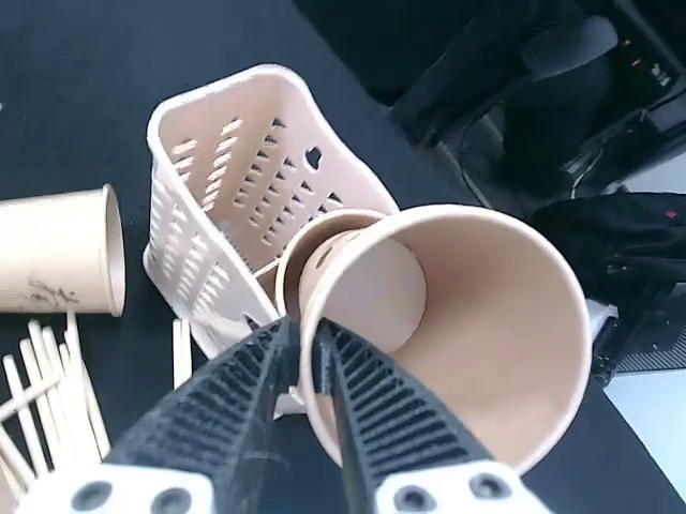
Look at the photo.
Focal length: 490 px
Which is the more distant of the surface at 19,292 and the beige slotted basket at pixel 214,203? beige slotted basket at pixel 214,203
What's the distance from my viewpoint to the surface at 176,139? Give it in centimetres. 21
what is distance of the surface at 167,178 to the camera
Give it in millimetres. 186
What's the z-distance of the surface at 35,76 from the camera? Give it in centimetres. 31
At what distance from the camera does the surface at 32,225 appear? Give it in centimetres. 23
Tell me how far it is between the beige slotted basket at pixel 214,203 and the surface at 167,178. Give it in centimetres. 11
